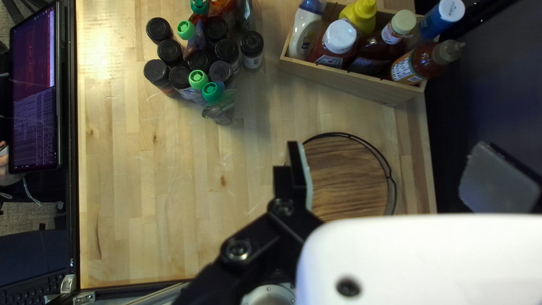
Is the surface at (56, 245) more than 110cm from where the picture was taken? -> No
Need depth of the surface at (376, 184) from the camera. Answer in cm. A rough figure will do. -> 63cm
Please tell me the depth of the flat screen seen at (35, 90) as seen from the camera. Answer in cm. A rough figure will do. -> 66cm
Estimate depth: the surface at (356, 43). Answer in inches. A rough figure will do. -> 21in
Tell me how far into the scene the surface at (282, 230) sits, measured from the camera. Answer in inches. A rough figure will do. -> 4in
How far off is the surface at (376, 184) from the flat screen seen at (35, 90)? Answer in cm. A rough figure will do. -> 77cm
